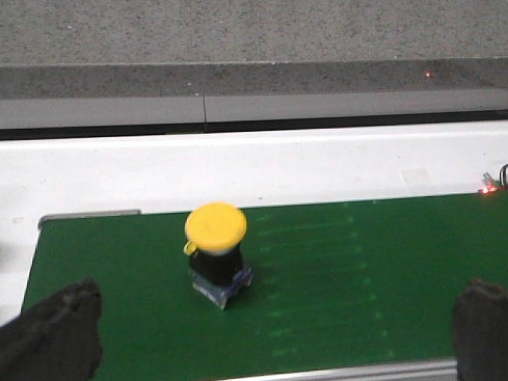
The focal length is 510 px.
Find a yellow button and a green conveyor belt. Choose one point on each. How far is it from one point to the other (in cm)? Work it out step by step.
Yellow button: at (216, 225), depth ≈ 31.9 cm
Green conveyor belt: at (357, 284), depth ≈ 37.7 cm
Gap in the image plane ≈ 10.8 cm
Depth gap = 37.7 − 31.9 = 5.8 cm
Total distance = √(gap in the image plane² + depth gap²) = √(10.8² + 5.8²) = 12.3 cm
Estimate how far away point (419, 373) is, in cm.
34.8
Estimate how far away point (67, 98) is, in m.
0.527
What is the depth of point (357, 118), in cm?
61.0
